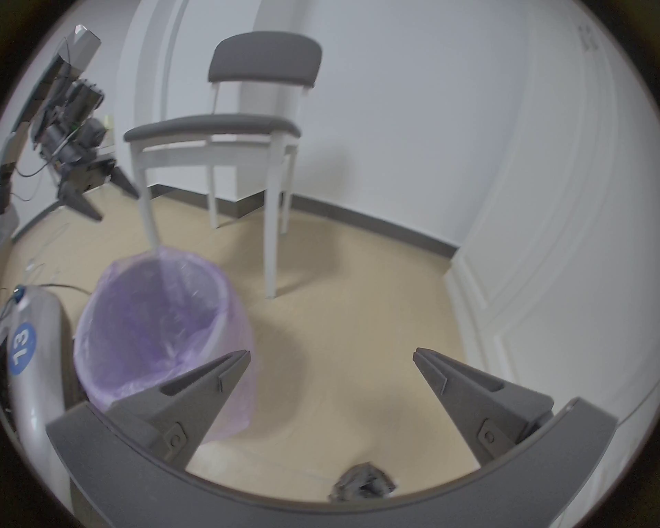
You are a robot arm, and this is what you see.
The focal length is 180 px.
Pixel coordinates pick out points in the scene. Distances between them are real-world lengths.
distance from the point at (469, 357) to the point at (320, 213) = 0.952 m
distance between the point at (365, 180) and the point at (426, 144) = 0.345 m
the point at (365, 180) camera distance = 0.842 m
